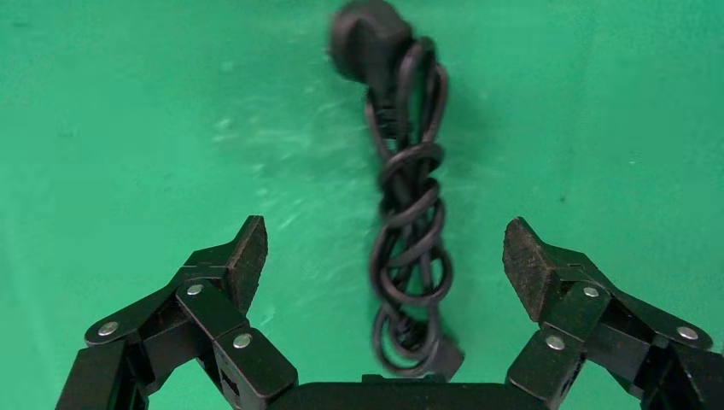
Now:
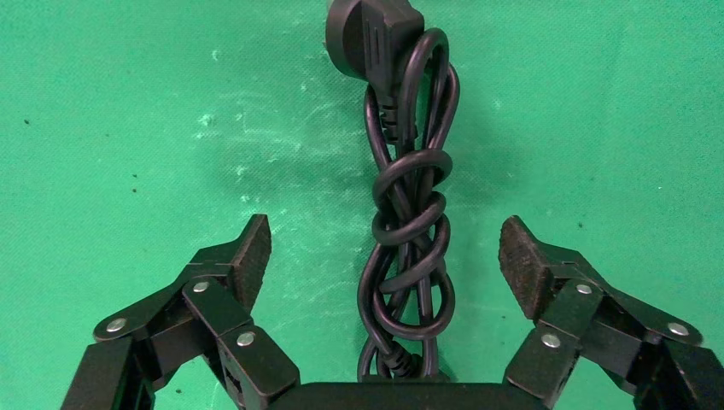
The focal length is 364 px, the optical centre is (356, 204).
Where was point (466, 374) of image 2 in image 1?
[468, 338]
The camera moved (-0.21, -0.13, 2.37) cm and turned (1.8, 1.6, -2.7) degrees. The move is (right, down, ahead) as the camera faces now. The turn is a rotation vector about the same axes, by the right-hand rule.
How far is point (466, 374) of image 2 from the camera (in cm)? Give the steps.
Same point in image 1: (468, 338)
Lens distortion: small
With the camera's turn undone = (468, 338) rotated by (-1.8, -1.6, 2.7) degrees = (452, 355)
Shift in y = 355 - 374 = -19 px
Pixels from centre = 355 - 204 = 151 px
Depth = (focal length * move down - pixels from centre * move ahead) / shift = (364 * (-0.13) - 151 * 2.37) / (-19) = (-47.32 - 357.87) / (-19) = -405.19 / (-19) = 21.3 cm
